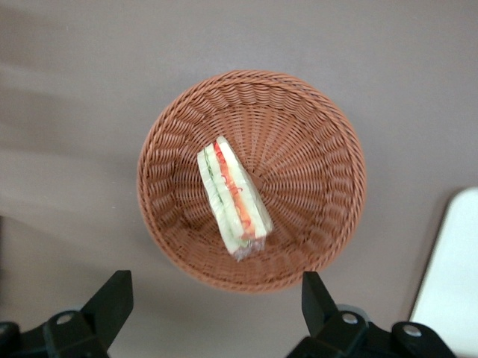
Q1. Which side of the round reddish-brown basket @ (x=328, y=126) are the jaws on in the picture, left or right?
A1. left

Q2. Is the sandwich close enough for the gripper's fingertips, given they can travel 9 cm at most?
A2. nope

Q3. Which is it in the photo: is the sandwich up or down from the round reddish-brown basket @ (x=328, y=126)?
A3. down

